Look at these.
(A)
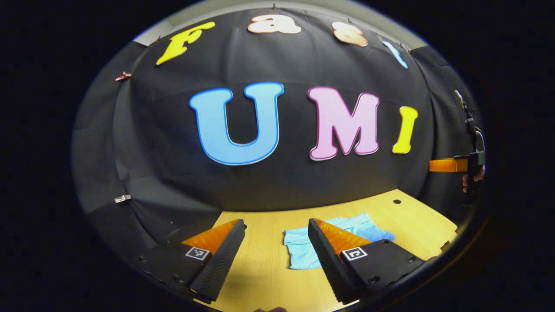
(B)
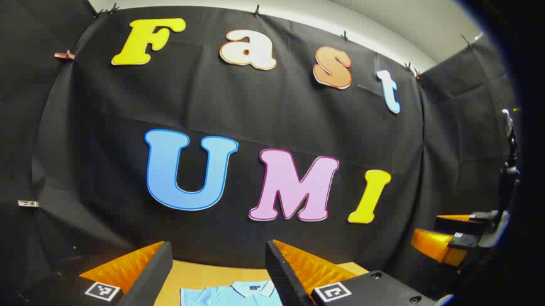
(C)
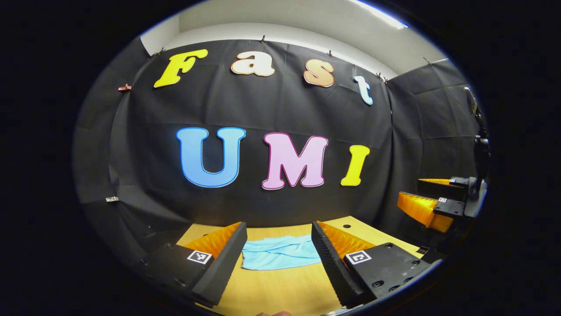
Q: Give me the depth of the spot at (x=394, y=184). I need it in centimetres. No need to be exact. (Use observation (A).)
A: 60
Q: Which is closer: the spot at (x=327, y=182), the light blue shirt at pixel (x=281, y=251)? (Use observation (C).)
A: light blue shirt at pixel (x=281, y=251)
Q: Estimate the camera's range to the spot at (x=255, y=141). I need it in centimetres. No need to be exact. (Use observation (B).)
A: 72
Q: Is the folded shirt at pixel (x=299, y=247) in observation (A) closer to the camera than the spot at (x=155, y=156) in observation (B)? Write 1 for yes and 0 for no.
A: 1
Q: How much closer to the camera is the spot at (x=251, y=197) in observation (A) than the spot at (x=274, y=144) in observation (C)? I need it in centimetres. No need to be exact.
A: 9
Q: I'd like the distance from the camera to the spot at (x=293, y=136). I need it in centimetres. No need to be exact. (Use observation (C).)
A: 67
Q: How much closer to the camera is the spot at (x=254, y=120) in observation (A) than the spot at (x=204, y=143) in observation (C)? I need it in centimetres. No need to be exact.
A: 14
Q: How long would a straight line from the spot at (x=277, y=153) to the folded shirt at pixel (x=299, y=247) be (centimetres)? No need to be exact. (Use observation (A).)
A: 39
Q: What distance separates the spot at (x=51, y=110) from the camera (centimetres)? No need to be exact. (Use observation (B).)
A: 41
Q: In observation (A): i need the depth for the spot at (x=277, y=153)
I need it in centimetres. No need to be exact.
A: 48
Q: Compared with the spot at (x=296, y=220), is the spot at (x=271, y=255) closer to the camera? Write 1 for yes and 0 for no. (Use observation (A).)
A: 1
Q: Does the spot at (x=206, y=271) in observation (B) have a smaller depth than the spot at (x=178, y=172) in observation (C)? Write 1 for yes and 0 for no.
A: 0
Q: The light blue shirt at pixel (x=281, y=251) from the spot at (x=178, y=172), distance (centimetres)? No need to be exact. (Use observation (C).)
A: 64
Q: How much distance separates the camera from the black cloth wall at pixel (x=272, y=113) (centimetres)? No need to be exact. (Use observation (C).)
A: 64
